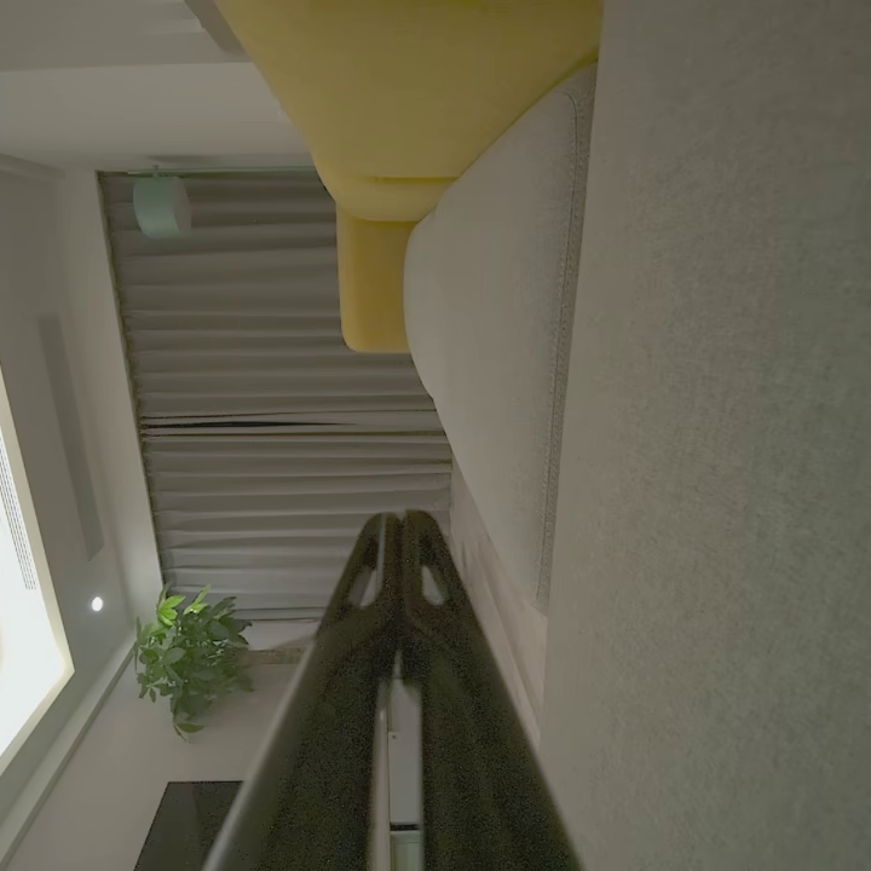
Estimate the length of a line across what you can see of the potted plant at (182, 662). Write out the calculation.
Physical span: about 71.9 cm
Opposite edges: (142, 695), (238, 618)
Span in pixels = sqrt((238 - 142)^2 + (695 - 618)^2) = 123 px
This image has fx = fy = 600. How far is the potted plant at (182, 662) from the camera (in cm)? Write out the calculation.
Distance from the camera = focal length * physical span / span in pixels = 600 * 71.9 / 123 = 350.7 cm
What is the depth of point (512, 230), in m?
0.611
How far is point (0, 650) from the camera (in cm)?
296.9
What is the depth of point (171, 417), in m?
3.869
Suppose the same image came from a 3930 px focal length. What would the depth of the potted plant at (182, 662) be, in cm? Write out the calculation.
Distance from the camera = focal length * physical span / span in pixels = 3930 * 71.9 / 123 = 2297.3 cm
